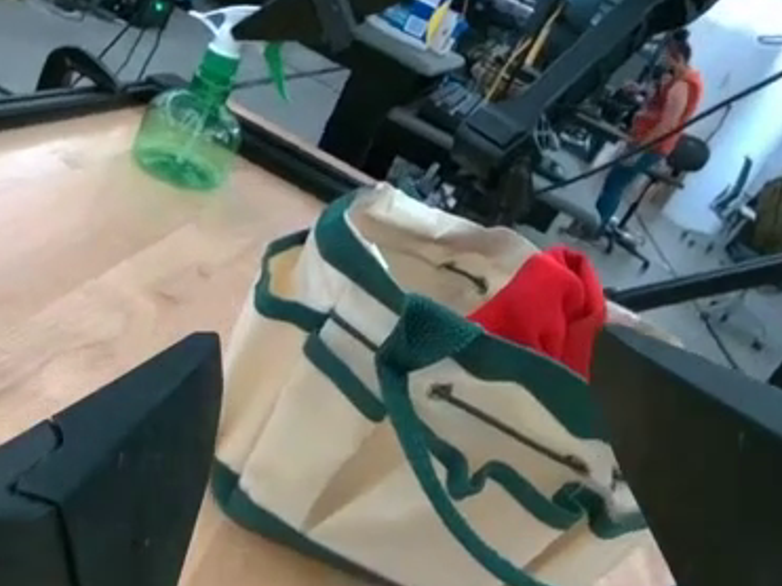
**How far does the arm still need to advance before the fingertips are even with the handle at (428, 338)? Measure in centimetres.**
10.3 cm.

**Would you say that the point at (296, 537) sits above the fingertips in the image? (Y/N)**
N.

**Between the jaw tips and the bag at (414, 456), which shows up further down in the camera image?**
The bag at (414, 456).

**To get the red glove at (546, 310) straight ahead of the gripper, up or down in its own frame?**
Down.

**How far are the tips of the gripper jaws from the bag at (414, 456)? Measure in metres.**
0.126 m.

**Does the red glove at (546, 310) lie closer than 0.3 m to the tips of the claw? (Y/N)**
Y.

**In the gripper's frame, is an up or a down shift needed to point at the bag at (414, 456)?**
Down.

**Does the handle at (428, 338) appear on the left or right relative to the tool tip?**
Right.

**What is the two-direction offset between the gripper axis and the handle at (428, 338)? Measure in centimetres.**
Right: 1.9 cm; down: 5.4 cm.

